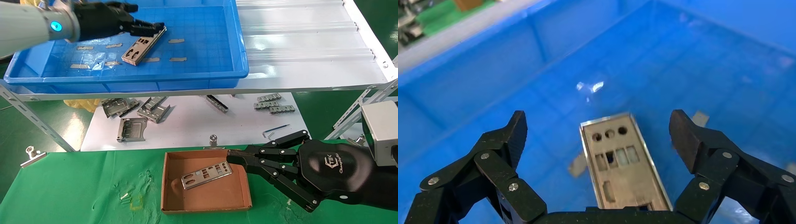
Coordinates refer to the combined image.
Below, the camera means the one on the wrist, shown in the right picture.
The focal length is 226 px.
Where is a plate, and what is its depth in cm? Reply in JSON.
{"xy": [623, 166], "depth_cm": 16.6}
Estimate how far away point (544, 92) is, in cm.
23.8
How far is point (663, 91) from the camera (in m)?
0.222
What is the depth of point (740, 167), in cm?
10.4
